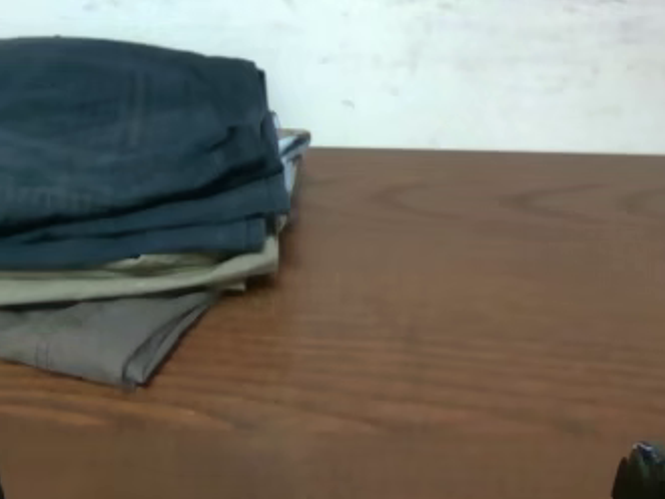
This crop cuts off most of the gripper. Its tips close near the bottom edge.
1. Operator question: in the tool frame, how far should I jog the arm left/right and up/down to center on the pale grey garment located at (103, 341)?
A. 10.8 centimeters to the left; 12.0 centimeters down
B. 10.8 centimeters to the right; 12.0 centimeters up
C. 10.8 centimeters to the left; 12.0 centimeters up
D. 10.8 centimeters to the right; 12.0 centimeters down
A
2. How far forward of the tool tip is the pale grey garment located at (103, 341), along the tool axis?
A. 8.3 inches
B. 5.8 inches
A
